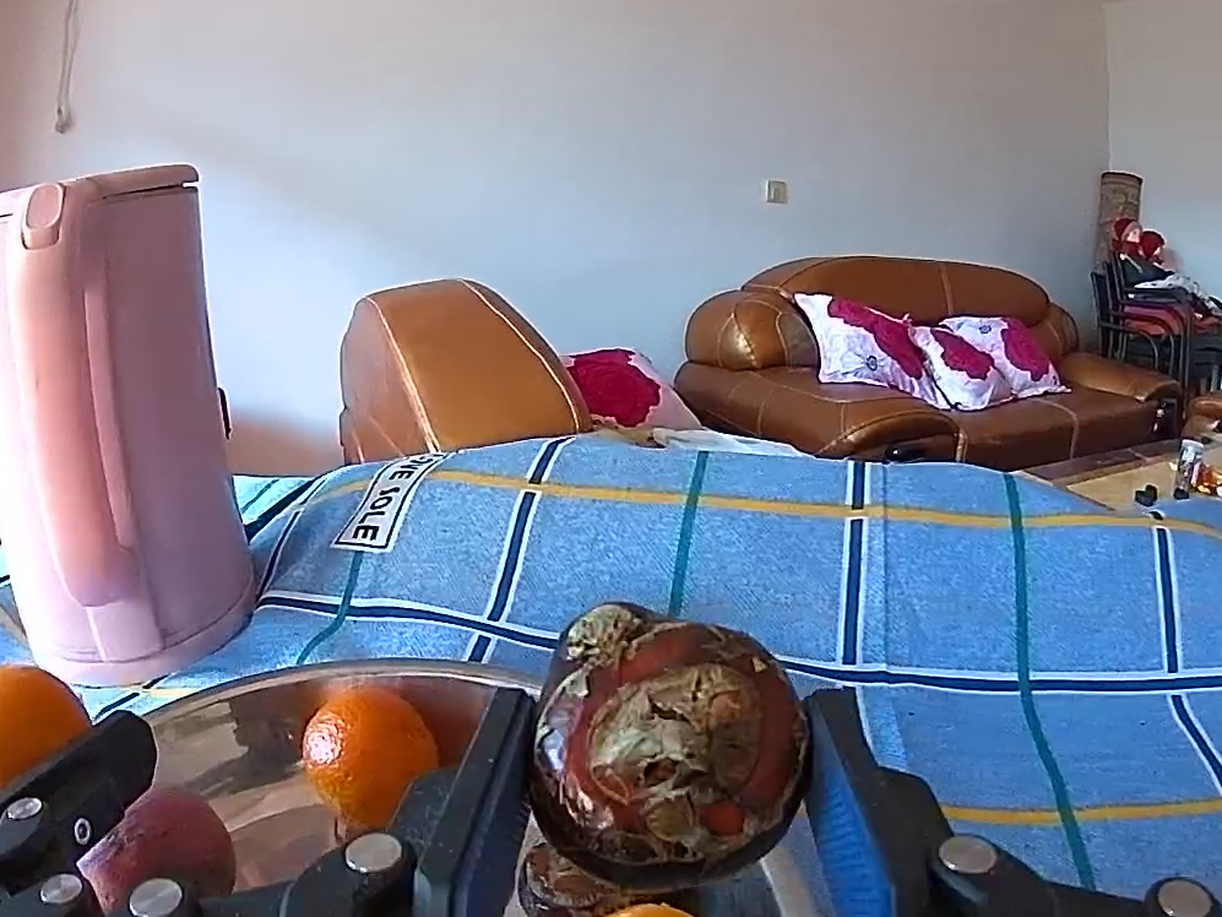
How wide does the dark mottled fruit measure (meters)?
roughly 0.039 metres
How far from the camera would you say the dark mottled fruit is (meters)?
roughly 0.096 metres
